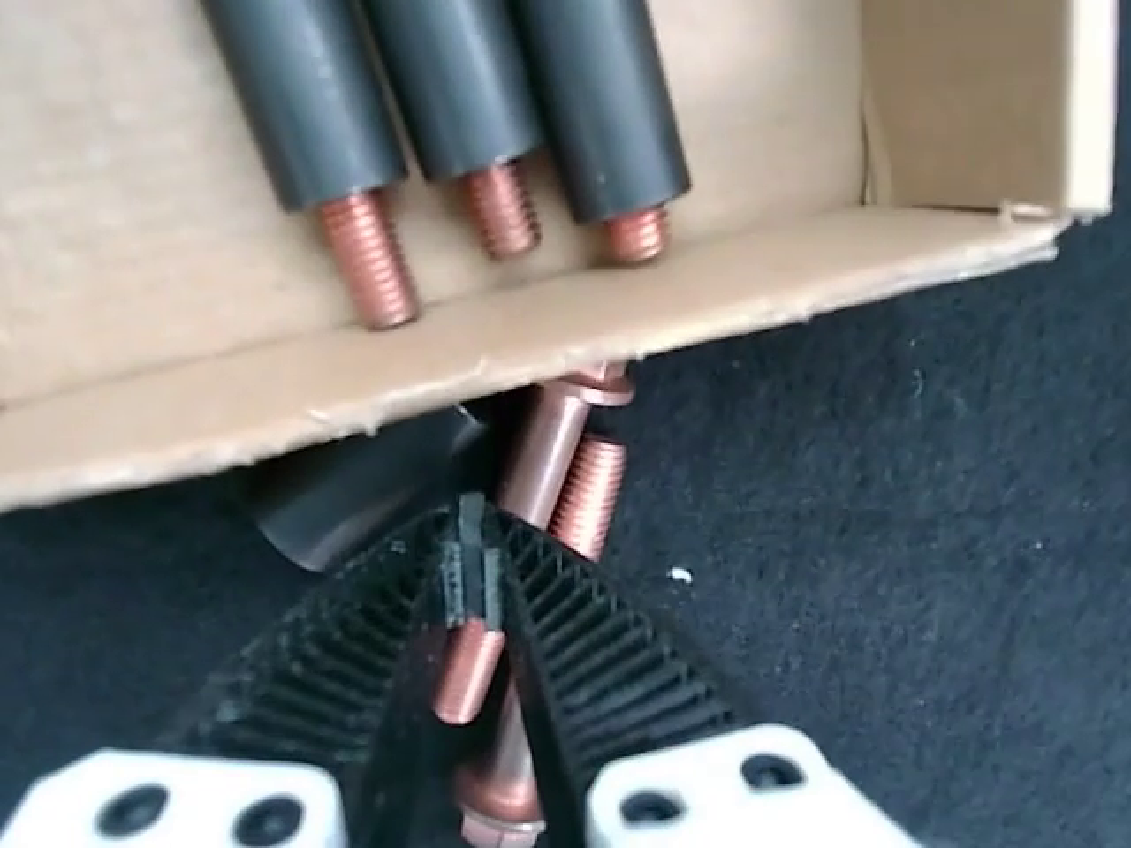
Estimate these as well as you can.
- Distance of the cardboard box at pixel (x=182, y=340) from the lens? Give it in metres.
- Its depth is about 0.134 metres.
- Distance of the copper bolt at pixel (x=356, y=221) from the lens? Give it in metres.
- Its depth is about 0.123 metres.
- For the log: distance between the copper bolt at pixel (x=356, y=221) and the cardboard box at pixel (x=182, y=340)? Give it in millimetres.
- It's about 37 millimetres.
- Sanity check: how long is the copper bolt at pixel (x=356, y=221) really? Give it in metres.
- It measures roughly 0.021 metres.
